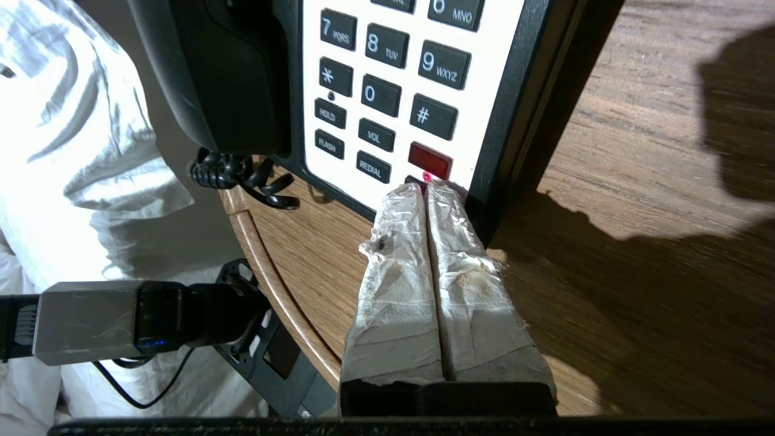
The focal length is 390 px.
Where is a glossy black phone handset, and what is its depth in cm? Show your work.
Location: (224, 72)
Opposite edges: (157, 77), (288, 77)
Apparent size = 288 − 157 = 131 px
Real size ≈ 4.6 cm
Depth = focal length × real size ÷ apparent size = 390 × 4.6 ÷ 131 = 13.7 cm
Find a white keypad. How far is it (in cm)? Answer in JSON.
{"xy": [375, 120], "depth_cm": 13.5}
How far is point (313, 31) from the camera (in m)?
0.13
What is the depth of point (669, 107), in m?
0.10
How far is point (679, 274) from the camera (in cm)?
11.3
